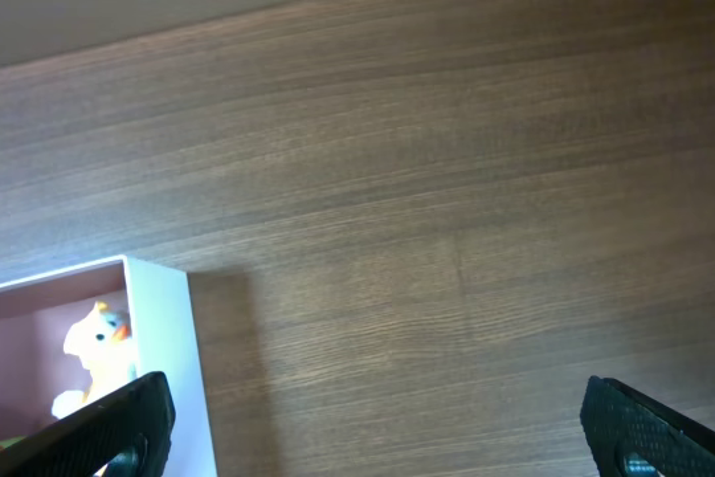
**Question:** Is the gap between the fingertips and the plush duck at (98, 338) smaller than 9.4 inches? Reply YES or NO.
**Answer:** NO

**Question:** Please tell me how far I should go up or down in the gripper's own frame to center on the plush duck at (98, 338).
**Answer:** down 5.6 inches

